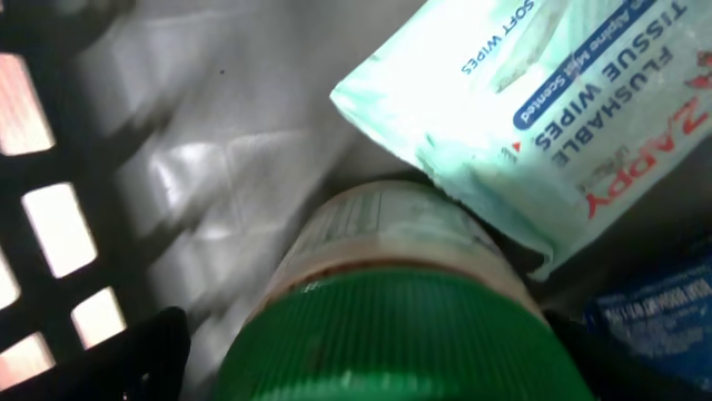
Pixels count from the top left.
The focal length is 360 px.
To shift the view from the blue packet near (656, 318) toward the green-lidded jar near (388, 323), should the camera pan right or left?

Left

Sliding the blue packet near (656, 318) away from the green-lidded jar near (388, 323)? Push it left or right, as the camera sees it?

Right

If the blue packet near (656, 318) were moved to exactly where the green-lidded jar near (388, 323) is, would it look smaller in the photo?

No

